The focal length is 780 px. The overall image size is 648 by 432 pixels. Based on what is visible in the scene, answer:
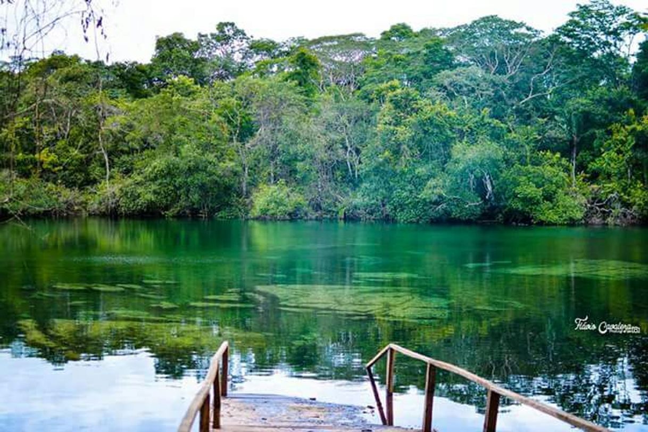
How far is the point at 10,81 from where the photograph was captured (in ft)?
18.3

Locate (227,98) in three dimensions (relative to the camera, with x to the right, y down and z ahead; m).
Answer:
(-5.98, -7.34, 48.44)

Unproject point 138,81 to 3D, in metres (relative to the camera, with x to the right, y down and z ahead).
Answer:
(-13.09, -9.46, 54.78)

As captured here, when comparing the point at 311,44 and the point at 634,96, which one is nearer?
the point at 634,96

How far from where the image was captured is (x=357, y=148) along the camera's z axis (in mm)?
46938

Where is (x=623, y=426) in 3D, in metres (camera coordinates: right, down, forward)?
(3.28, 2.31, 8.54)

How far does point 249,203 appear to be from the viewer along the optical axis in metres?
48.3

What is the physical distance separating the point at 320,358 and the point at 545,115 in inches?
1436

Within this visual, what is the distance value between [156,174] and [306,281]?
27.5 metres

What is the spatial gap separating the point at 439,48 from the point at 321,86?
10143mm

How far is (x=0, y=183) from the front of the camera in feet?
56.5

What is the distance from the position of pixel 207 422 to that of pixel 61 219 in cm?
4183

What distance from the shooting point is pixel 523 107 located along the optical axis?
44.5m

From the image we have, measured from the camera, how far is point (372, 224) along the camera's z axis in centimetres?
4353

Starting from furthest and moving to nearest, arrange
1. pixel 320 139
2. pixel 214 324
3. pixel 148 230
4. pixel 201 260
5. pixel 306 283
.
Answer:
pixel 320 139, pixel 148 230, pixel 201 260, pixel 306 283, pixel 214 324

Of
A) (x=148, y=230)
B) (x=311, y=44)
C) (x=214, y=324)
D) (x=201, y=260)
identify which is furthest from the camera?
(x=311, y=44)

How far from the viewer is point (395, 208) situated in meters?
45.2

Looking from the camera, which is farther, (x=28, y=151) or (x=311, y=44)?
(x=311, y=44)

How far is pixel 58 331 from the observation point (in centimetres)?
1337

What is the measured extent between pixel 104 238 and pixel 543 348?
23292 mm

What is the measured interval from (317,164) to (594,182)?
1598cm

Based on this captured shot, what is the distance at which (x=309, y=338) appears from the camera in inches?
520

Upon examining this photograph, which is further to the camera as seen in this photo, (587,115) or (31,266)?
(587,115)
